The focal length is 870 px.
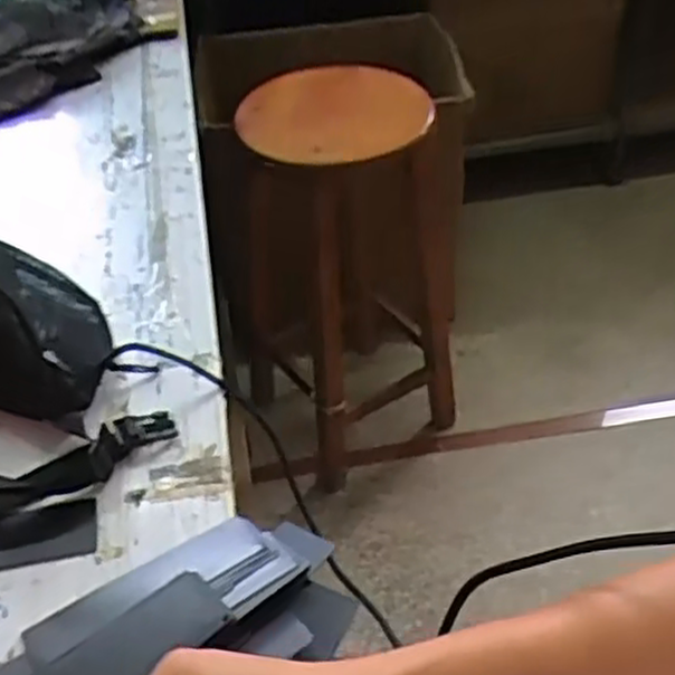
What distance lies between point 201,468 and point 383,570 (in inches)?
34.77

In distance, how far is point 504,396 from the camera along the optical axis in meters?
1.784

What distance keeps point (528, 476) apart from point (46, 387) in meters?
1.167

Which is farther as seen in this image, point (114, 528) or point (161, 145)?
point (161, 145)

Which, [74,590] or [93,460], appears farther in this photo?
[93,460]

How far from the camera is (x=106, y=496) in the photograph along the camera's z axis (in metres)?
0.573

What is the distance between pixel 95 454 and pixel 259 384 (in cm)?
108.8

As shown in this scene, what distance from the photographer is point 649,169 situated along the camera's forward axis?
2.172 meters

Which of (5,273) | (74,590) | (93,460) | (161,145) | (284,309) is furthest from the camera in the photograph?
(284,309)

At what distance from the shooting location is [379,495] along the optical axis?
1.556 m

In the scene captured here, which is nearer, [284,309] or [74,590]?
[74,590]

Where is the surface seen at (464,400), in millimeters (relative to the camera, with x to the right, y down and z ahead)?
(255, 129, 1743)

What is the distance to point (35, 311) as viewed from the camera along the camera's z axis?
0.665 metres

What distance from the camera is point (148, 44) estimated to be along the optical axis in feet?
3.508

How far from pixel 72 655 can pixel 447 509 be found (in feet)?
3.643

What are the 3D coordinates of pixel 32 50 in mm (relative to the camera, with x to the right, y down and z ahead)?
(-328, -305, 976)

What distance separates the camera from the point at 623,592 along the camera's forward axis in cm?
37.1

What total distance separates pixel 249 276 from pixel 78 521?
1.229m

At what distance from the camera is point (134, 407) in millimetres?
638

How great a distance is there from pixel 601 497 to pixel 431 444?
0.334 metres

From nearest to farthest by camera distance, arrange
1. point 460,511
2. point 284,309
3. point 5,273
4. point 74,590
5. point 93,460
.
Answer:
point 74,590 → point 93,460 → point 5,273 → point 460,511 → point 284,309

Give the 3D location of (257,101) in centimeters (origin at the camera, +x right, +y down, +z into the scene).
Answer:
(-11.2, -32.6, 126.1)

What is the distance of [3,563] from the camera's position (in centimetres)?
53.7
